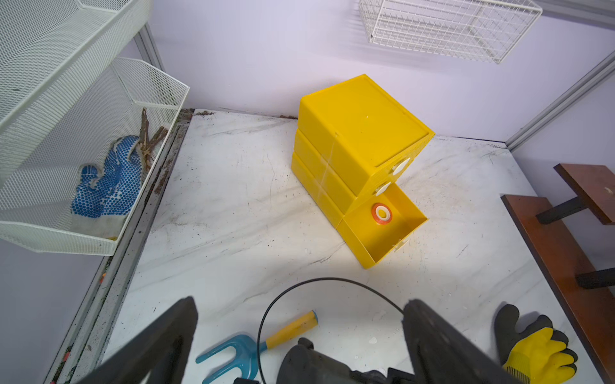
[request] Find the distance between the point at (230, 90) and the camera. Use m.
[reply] 0.651 m
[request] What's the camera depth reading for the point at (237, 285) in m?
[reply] 0.443 m
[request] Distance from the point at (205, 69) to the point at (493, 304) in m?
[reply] 0.908 m
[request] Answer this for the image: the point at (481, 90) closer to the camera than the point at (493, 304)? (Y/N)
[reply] N
